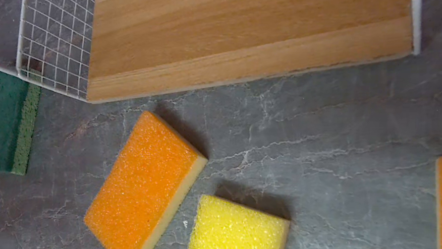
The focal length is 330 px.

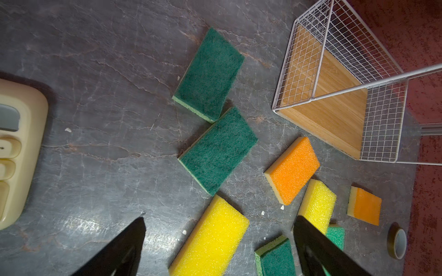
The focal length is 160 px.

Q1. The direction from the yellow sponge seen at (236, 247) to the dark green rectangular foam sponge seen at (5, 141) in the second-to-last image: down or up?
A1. up

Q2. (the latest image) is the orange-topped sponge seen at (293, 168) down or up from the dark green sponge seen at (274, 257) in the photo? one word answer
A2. up

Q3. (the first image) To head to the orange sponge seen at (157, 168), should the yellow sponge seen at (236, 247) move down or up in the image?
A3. up

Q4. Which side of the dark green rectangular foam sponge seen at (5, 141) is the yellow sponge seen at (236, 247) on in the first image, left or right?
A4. right

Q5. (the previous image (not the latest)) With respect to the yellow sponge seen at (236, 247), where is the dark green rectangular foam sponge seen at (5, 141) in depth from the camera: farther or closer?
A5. farther

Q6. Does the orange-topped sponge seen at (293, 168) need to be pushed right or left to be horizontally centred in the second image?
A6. left

